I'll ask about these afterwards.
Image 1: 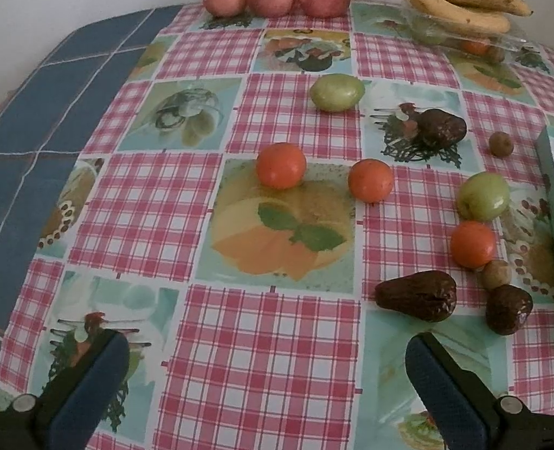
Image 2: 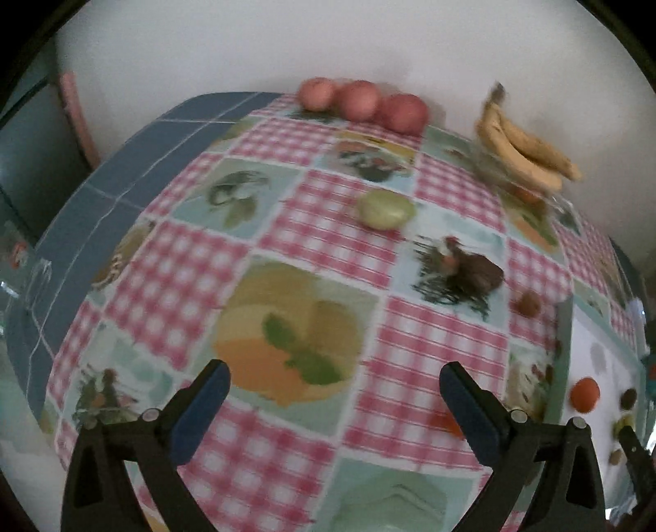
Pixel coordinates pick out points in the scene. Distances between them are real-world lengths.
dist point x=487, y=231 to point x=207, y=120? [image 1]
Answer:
About 0.28 m
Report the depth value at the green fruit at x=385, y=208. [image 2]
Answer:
About 0.21 m
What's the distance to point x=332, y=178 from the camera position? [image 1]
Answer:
About 0.28 m
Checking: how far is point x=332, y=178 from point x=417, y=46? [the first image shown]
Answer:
About 0.28 m
